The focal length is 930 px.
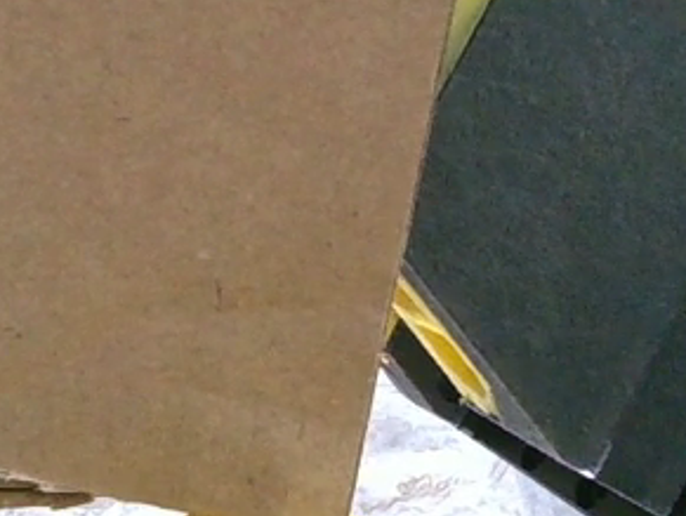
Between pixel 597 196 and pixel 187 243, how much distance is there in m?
0.039

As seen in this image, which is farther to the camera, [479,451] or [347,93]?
[479,451]

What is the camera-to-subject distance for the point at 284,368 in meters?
0.083

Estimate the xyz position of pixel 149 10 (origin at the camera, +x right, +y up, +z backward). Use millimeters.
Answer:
(-17, 22, -80)

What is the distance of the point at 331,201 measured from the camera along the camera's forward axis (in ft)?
0.269

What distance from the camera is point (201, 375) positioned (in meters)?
0.082

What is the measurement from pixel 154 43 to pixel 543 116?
37 mm

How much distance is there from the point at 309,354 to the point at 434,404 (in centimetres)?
7.7

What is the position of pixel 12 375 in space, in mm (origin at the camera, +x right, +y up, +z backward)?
(-29, -10, -80)

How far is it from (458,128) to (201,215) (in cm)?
2.6

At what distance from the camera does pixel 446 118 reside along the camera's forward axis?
0.090 m

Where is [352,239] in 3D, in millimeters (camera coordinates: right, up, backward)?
(1, 2, -83)

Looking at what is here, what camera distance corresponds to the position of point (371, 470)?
43.2 centimetres

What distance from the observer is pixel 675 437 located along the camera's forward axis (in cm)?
9.8

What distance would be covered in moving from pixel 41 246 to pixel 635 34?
59 millimetres

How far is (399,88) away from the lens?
82 mm

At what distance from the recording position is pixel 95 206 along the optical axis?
0.080m

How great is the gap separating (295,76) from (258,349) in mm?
24

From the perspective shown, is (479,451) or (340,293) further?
(479,451)

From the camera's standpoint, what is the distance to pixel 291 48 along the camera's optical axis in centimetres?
8.1
